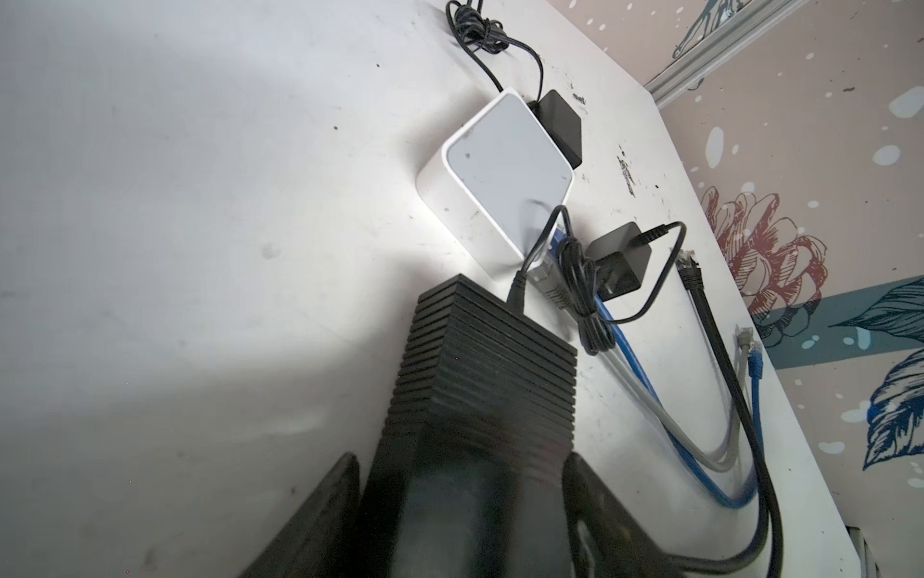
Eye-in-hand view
tool tip to the black ribbed box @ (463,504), distance please
Measure in mm. No need to be exact. 9 millimeters
